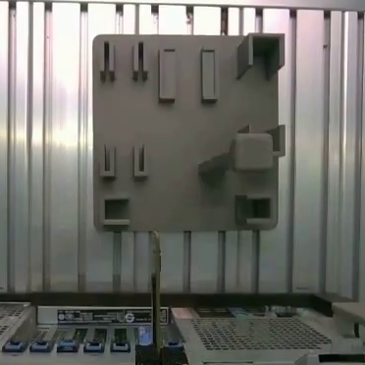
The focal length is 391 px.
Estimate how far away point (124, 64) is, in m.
0.428
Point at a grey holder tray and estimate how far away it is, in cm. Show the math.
Position in the image: (184, 131)
Edges: (188, 36), (190, 231)
Span in pixels = sqrt((190 - 188)^2 + (231 - 36)^2) = 195 px
Actual span: about 21.7 cm
Distance from the camera = focal length * actual span / span in pixels = 391 * 21.7 / 195 = 43.5 cm
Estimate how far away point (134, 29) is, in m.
0.437
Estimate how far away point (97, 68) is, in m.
0.426
